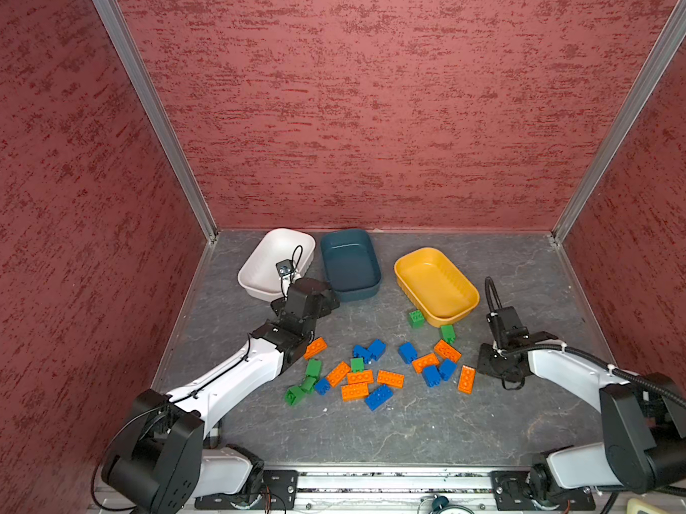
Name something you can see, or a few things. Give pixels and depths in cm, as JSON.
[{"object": "green lego near yellow bin", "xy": [417, 320], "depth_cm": 98.5}, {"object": "orange lego", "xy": [442, 348], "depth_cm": 95.5}, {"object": "green lego", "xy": [448, 331], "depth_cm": 96.9}, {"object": "blue lego right of centre", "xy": [408, 351], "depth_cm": 97.1}, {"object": "blue lego", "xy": [376, 349], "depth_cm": 94.5}, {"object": "green lego", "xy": [294, 393], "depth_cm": 87.2}]
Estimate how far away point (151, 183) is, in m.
0.953
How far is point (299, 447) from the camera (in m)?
0.818
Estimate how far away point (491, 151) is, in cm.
102.3
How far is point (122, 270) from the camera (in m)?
0.835
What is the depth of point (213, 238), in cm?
125.7
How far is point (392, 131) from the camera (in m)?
0.977
